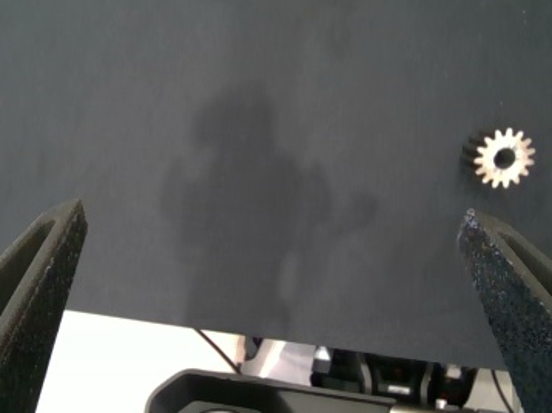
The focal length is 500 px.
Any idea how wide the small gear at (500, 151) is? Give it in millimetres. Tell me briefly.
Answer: Side to side, the width of the small gear at (500, 151) is about 39 mm.
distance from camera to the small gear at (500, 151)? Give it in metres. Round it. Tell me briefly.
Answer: The small gear at (500, 151) lies at roughly 0.36 m from the camera.
